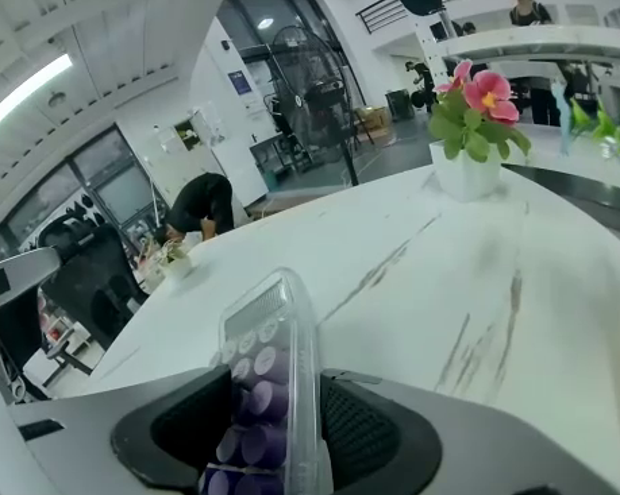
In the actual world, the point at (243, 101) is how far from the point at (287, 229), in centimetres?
386.0 cm
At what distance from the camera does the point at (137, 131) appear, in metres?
2.151 m
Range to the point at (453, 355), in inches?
4.2 in
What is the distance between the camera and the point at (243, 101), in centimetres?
306.8 cm
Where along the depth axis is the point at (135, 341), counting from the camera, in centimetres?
22.1 cm
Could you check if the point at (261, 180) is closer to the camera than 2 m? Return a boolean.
false
